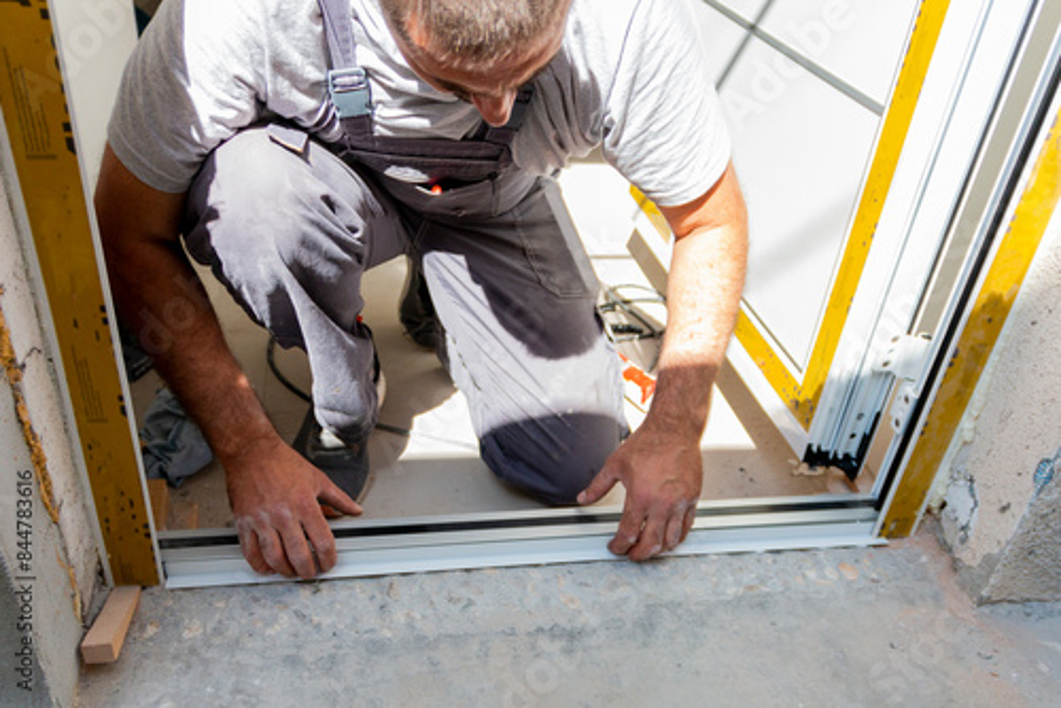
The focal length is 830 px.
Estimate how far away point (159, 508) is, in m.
1.31
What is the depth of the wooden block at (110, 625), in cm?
106.1
